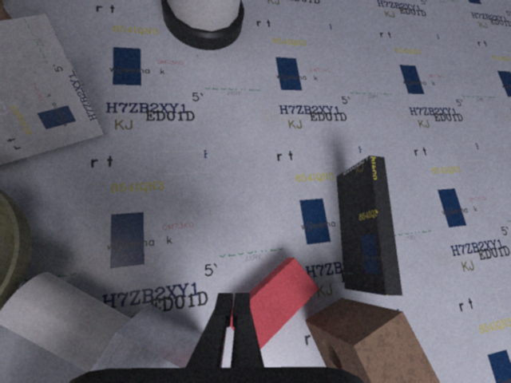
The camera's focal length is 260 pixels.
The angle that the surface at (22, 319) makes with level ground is 17 degrees.
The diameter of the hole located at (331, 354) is 2 cm.
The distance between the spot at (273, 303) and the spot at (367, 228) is 10 cm.
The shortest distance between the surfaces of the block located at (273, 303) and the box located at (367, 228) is 4 cm.
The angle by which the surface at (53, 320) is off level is 7 degrees.
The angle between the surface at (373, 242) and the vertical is 0 degrees.
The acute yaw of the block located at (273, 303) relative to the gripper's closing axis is 40 degrees.
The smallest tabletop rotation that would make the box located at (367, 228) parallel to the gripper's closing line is 89 degrees.
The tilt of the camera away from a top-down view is 20 degrees.
